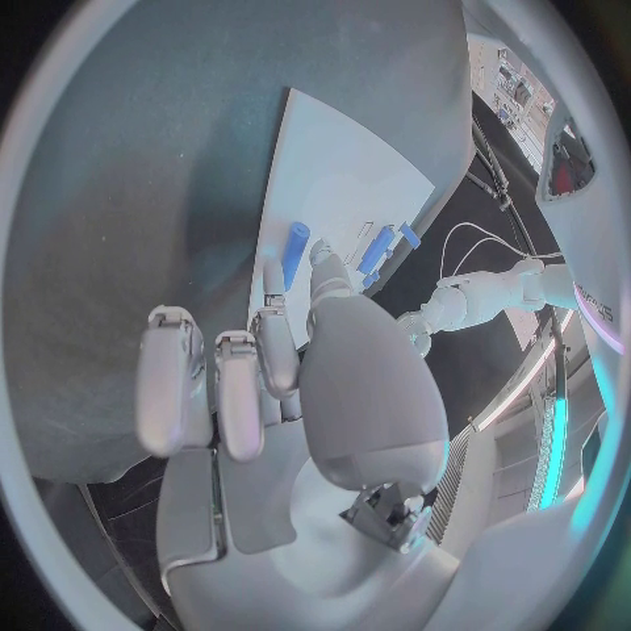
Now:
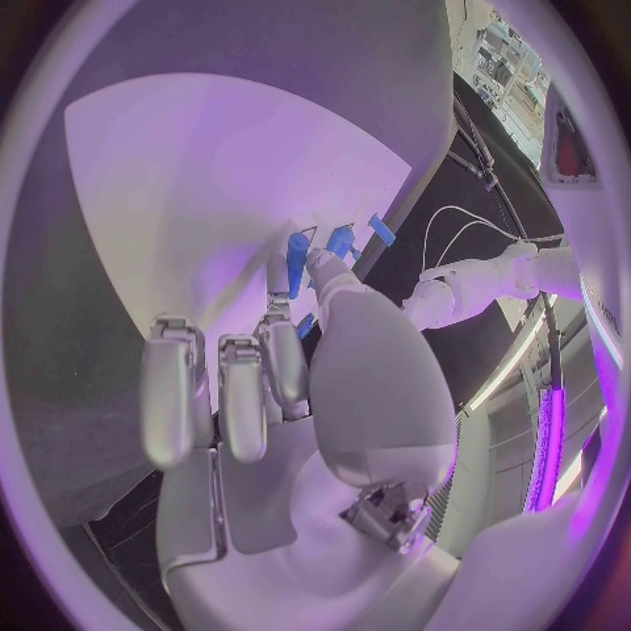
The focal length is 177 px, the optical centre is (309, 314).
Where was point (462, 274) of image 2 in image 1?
[475, 283]
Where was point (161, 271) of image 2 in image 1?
[293, 222]
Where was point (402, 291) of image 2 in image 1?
[422, 295]
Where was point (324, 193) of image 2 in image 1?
[379, 200]
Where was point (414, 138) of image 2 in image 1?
[439, 163]
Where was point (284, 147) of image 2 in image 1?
[369, 168]
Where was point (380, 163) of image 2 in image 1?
[414, 182]
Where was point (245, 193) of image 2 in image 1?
[346, 190]
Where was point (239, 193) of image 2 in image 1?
[344, 189]
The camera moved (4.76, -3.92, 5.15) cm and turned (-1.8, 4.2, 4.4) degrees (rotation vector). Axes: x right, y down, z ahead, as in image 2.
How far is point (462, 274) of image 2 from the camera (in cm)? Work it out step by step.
In image 1: (475, 283)
Lens distortion: too large to triangulate
Depth by eye: about 31.0 cm
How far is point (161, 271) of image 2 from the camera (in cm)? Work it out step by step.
In image 1: (293, 222)
Lens distortion: too large to triangulate
Depth by eye: about 6.7 cm
